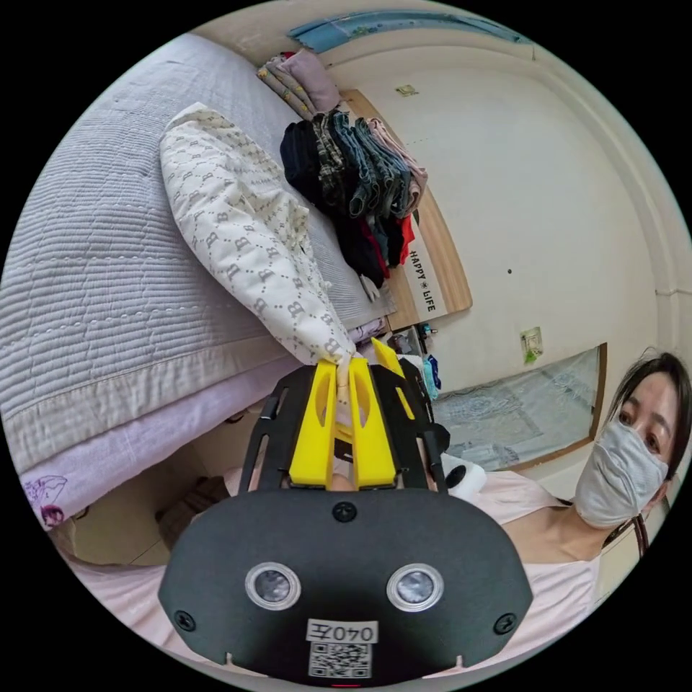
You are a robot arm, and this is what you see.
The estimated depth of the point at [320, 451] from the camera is 7 centimeters.
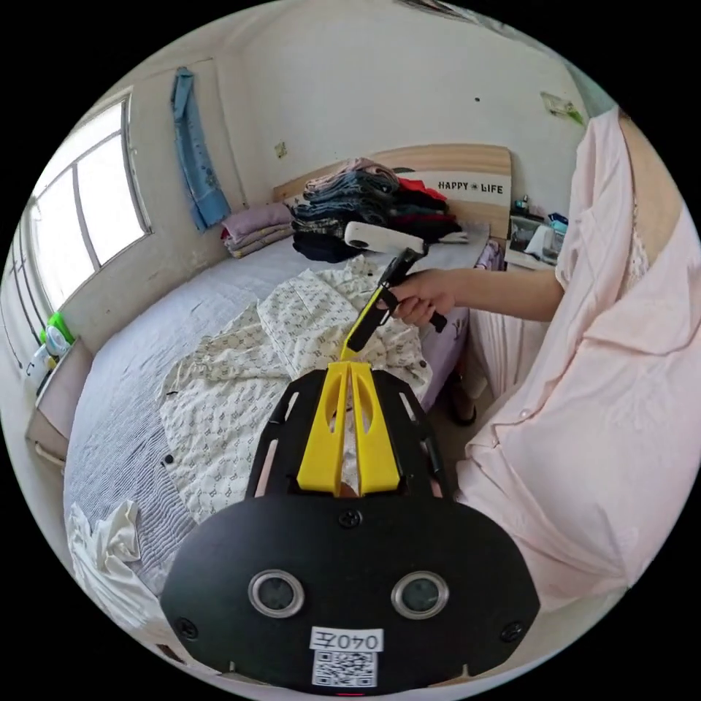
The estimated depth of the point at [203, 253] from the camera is 149 centimeters.
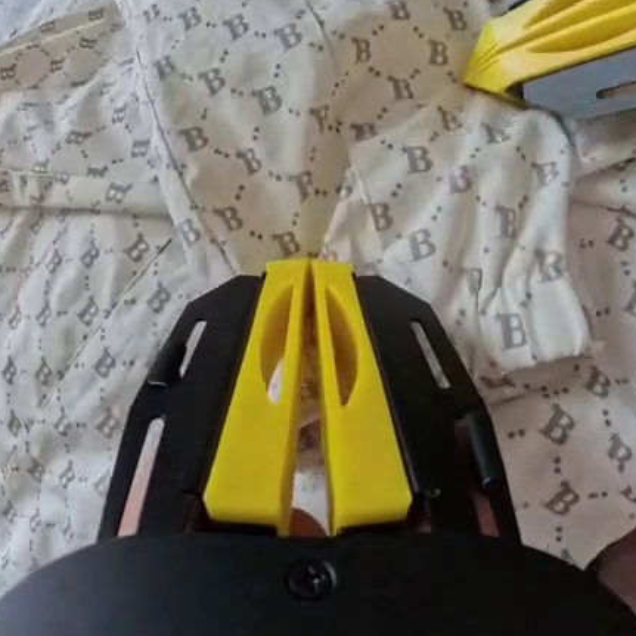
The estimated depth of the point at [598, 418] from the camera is 14 centimeters.
